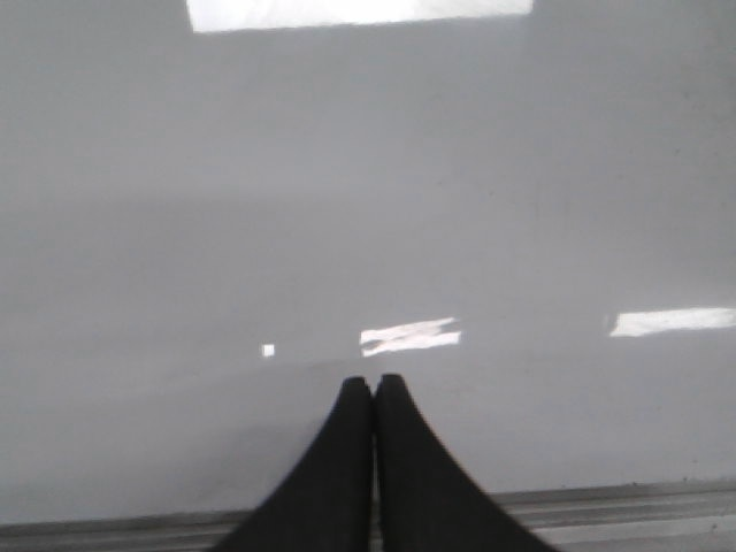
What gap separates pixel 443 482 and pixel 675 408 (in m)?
0.121

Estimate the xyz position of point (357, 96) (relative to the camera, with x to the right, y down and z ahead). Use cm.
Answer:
(-0.4, -4.8, 16.3)

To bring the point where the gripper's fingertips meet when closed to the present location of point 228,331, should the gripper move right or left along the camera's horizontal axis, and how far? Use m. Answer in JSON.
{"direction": "left", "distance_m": 0.042}

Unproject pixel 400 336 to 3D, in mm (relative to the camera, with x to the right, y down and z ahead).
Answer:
(8, 21, 162)

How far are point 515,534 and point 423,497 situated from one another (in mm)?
13

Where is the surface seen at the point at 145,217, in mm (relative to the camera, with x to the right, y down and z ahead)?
(-64, -13, 159)

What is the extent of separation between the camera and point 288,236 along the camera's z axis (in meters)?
0.161

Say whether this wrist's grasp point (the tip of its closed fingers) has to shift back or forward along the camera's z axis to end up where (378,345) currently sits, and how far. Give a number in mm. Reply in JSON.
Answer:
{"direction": "forward", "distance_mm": 45}

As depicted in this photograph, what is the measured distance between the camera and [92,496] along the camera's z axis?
151mm

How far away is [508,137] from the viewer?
0.540 ft

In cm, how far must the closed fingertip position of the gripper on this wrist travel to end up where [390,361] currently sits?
4.5

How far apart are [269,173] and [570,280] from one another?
0.304 feet

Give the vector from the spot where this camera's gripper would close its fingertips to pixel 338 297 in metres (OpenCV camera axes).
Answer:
(-0.010, -0.022, 0.045)

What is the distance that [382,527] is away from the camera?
3.40 inches

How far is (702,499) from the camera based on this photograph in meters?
0.152

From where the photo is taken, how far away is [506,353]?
165 millimetres

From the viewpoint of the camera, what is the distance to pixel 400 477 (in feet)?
0.251

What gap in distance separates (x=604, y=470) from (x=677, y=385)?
0.110 feet

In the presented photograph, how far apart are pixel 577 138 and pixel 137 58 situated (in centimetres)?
12.8

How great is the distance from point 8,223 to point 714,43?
21.1cm

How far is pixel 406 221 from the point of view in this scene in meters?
0.163

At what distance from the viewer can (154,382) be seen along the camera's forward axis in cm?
15.9
